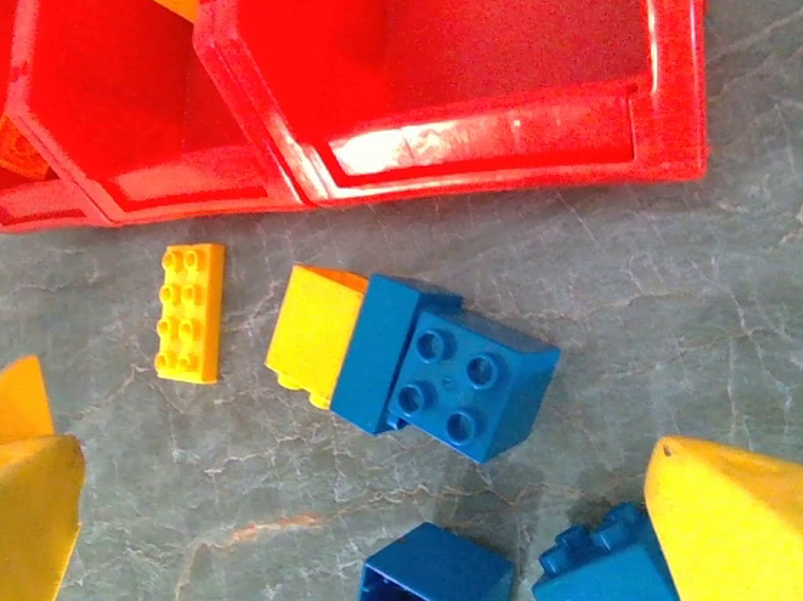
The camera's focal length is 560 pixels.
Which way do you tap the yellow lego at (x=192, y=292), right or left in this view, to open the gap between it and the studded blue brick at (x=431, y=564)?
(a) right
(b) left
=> b
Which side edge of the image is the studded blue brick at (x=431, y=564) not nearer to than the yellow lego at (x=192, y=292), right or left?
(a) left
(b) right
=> a
